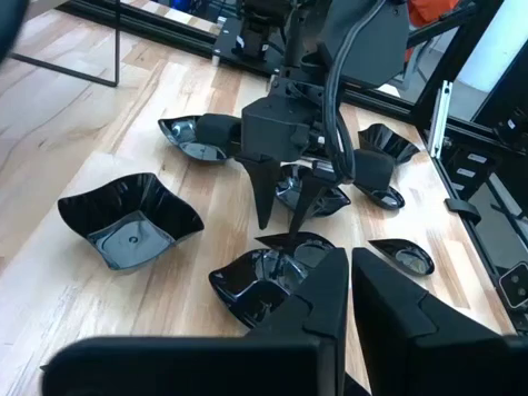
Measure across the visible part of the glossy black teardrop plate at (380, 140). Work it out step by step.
True span ≈ 8.9 cm
Edge pixels: (362, 131), (412, 156)
Apparent span = √((412 − 362)² + (156 − 131)²) = 56 px
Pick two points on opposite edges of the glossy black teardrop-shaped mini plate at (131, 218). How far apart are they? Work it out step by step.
True span ≈ 7.8 cm
Edge pixels: (117, 179), (146, 261)
Apparent span = √((146 − 117)² + (261 − 179)²) = 87 px
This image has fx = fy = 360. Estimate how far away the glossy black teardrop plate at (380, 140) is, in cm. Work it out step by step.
Depth = focal length × true span / apparent span = 360 × 8.9 / 56 = 57.2 cm
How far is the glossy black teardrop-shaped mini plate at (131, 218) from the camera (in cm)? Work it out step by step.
Depth = focal length × true span / apparent span = 360 × 7.8 / 87 = 32.3 cm
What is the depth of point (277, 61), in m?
0.676
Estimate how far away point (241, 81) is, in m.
0.626
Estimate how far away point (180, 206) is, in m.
0.332
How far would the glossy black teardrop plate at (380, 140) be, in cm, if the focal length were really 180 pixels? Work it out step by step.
Depth = focal length × true span / apparent span = 180 × 8.9 / 56 = 28.6 cm
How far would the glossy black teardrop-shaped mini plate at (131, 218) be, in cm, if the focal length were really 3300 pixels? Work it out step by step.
Depth = focal length × true span / apparent span = 3300 × 7.8 / 87 = 295.9 cm
